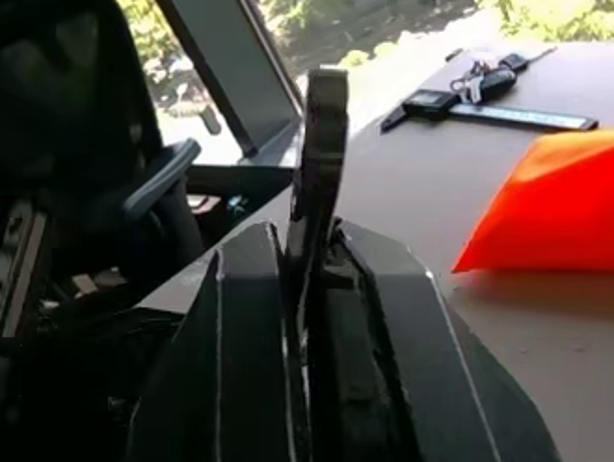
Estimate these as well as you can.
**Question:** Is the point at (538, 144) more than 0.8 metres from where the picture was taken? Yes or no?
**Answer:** No.

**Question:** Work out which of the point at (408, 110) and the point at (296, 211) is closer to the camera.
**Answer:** point at (296, 211)

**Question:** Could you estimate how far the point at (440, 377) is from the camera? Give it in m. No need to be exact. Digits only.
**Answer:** 0.07

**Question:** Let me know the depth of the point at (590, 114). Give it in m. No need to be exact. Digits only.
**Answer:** 0.60

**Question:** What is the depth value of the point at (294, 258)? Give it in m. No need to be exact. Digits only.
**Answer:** 0.08

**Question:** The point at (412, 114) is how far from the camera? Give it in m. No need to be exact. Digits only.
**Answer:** 0.75

